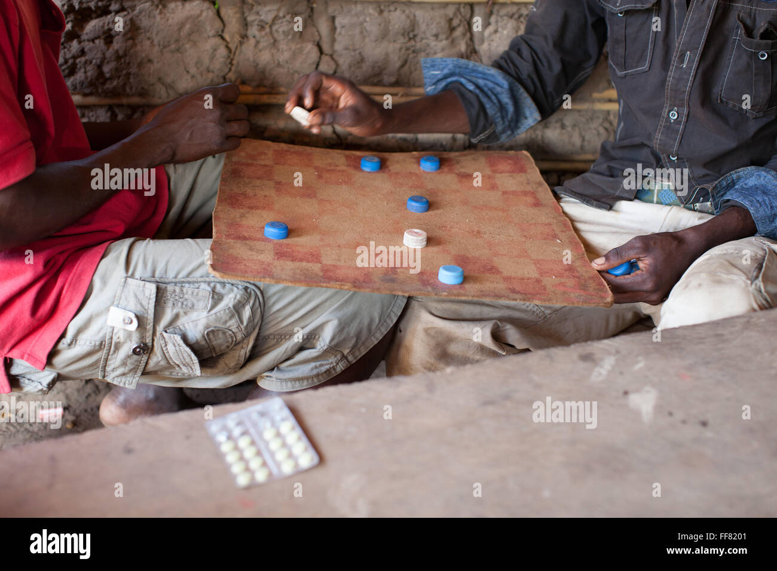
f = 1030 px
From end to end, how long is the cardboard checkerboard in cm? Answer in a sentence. It measures roughly 44.3 cm.
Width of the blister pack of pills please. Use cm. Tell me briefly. Probably around 8.2 cm.
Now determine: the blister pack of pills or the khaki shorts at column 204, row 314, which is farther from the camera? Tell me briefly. The khaki shorts, by depth.
